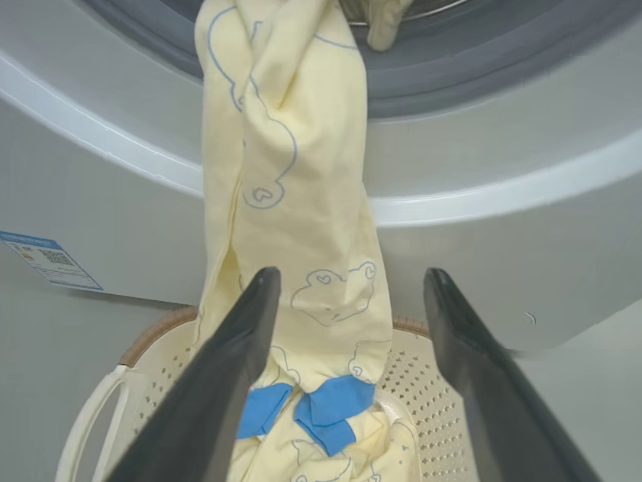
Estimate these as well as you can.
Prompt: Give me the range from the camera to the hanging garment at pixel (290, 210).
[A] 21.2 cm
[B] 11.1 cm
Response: A

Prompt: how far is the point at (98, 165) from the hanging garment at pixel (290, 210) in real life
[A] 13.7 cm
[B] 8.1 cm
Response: A

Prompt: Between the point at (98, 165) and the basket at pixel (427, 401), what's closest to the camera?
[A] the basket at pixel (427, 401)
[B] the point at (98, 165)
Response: B

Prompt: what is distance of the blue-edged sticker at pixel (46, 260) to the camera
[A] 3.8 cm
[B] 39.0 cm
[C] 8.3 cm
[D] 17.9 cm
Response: B

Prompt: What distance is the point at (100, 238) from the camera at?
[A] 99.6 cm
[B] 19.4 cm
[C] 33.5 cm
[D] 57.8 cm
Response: C

